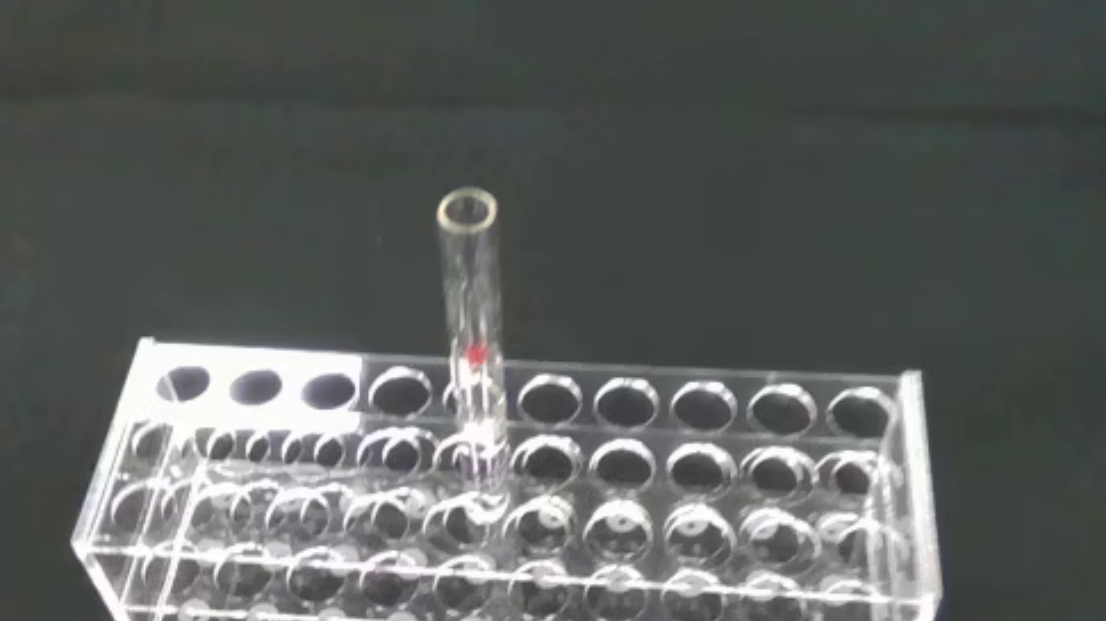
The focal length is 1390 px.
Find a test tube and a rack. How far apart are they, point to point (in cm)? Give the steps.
Test tube: pixel (474, 337), depth: about 40.4 cm
Rack: pixel (499, 540), depth: about 42.8 cm
Gap in the image plane: about 6.1 cm
Depth gap = 42.8 - 40.4 = 2.4 cm
Distance = sqrt(gap in the image plane^2 + depth gap^2) = sqrt(6.1^2 + 2.4^2) = 6.6 cm
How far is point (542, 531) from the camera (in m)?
0.436
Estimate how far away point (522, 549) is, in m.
0.429
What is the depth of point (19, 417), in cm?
53.4
